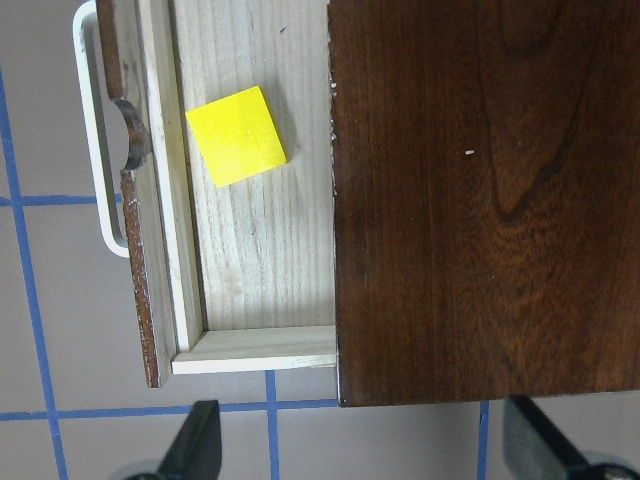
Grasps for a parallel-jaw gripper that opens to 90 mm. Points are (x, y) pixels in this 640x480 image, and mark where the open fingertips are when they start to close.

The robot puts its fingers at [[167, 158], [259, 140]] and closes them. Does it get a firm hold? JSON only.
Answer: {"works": false, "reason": "finger_hits_object"}

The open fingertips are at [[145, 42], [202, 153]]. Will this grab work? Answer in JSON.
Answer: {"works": false, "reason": "finger_hits_object"}

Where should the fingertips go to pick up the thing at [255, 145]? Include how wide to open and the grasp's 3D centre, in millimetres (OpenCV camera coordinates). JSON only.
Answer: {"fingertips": [[195, 155], [294, 119]], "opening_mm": 72, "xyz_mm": [-53, -71, 316]}

